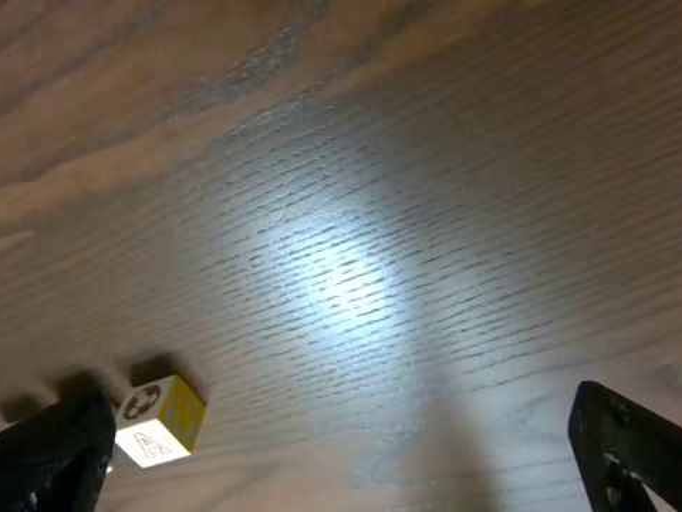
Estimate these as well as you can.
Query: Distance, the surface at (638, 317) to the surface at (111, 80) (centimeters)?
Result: 24.3 centimeters
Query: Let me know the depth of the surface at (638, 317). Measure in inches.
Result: 8.3 inches
